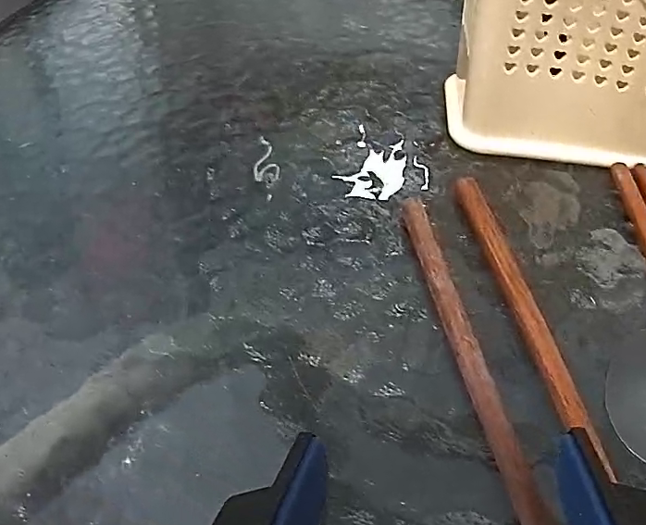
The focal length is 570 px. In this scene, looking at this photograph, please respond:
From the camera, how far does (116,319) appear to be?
16.5 cm

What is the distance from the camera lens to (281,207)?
0.197 m

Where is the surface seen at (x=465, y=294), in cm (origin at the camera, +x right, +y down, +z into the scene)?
(4.3, 1.0, 16.8)

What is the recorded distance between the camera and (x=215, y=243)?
0.608 ft

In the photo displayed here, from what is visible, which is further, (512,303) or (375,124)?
(375,124)

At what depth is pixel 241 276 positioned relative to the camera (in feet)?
0.576

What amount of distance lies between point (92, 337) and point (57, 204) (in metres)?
0.070

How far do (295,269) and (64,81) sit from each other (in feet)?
0.636

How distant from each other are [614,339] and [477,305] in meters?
0.044

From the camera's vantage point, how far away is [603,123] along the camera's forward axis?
19.8 cm

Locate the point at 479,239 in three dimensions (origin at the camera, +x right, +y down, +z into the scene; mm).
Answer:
(50, -8, 179)

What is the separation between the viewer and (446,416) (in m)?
0.140

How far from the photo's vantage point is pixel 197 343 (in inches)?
6.23

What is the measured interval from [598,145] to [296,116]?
0.126m

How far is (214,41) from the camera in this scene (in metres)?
0.295

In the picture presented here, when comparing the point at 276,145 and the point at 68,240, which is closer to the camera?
the point at 68,240

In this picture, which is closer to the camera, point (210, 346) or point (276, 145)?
point (210, 346)

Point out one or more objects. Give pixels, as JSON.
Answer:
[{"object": "round glass table", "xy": [75, 134]}]
